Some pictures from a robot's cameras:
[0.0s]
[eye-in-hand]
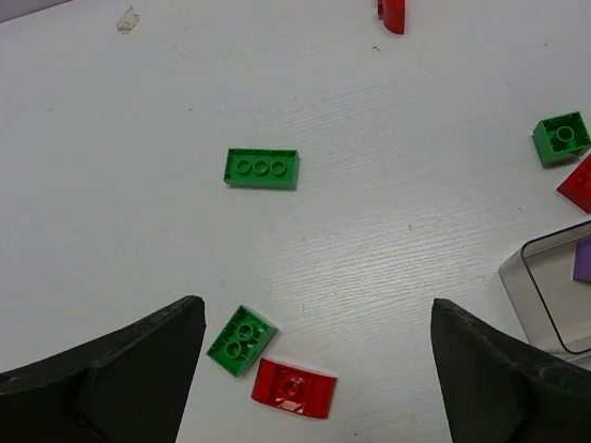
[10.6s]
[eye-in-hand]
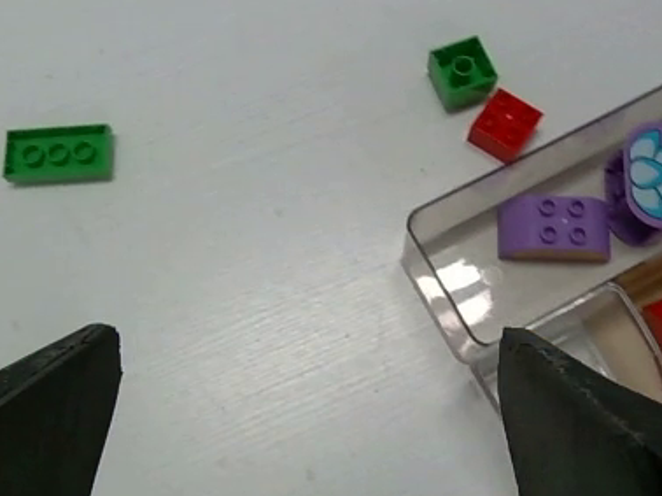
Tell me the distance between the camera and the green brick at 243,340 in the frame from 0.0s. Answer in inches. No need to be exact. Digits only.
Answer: 13
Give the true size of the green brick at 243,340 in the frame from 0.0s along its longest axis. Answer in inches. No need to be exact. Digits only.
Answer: 2
